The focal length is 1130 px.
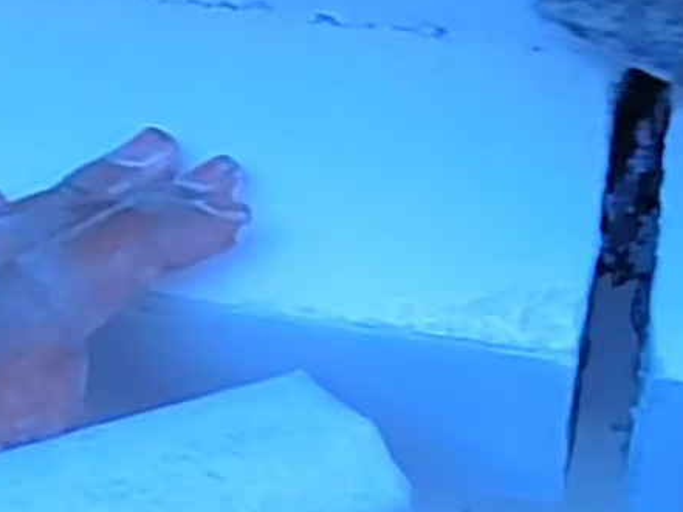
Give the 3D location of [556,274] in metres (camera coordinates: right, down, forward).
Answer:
(0.045, 0.004, 0.232)

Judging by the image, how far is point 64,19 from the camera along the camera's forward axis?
0.29m

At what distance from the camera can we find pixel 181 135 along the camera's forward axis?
257mm

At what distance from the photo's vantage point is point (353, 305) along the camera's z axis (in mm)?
235

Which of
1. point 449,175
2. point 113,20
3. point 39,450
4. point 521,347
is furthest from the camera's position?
point 113,20

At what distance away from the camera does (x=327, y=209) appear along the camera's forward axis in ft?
0.82

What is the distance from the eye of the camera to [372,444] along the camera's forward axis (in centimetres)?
21.7

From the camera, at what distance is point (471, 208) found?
24.7 cm

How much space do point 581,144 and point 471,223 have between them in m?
0.03

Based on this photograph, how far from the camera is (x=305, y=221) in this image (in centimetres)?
24.7

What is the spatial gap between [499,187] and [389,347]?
4.6 cm

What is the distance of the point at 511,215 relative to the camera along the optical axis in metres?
0.24

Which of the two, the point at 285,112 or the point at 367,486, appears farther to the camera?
the point at 285,112

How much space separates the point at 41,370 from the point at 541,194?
4.29 inches

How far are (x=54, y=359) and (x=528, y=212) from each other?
0.10 meters

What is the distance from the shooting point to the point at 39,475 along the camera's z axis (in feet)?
0.64

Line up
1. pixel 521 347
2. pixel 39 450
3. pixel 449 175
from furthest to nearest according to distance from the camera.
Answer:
pixel 449 175, pixel 521 347, pixel 39 450

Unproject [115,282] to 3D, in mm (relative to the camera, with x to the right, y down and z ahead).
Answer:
(-39, 5, 209)

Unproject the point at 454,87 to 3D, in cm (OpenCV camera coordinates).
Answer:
(2.7, -4.0, 26.8)

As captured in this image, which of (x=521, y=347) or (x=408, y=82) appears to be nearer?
(x=521, y=347)

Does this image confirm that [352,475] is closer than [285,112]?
Yes

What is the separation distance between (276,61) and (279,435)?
0.10m

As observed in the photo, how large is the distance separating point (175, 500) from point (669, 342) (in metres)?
0.10
